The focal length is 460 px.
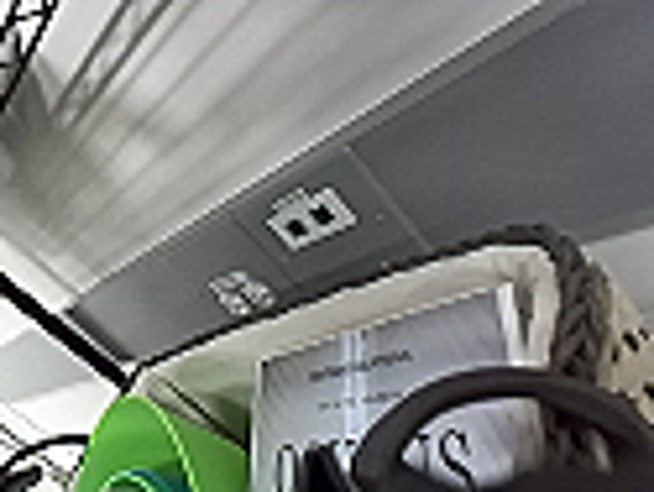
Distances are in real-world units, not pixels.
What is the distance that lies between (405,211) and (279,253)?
0.117 meters

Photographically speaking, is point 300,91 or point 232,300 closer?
point 300,91

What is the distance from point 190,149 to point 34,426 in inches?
55.01

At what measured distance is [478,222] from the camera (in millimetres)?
295

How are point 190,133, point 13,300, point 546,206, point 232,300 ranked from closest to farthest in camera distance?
point 546,206 < point 190,133 < point 232,300 < point 13,300

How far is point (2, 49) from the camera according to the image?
355 millimetres

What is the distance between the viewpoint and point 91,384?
0.904 meters

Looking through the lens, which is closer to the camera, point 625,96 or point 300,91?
point 625,96

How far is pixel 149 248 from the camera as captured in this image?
20.45 inches

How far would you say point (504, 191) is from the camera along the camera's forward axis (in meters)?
0.276

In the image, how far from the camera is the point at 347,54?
0.297 meters

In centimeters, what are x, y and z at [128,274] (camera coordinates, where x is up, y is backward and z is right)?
(-3.4, -50.9, -23.2)

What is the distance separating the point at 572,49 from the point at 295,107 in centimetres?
17.6

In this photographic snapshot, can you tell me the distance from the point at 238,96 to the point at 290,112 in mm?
44

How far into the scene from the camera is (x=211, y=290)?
1.482ft

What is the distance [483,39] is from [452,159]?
0.068m

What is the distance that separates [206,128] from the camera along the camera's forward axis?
0.375 m

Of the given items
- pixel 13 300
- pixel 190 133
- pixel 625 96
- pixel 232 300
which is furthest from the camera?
pixel 13 300

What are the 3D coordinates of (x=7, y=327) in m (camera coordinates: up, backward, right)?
(-0.159, -0.822, -0.624)

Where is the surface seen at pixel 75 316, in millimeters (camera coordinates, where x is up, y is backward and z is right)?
(-107, -647, -378)

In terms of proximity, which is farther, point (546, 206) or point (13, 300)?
point (13, 300)

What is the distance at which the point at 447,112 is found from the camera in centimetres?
25.5

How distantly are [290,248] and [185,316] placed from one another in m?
0.210
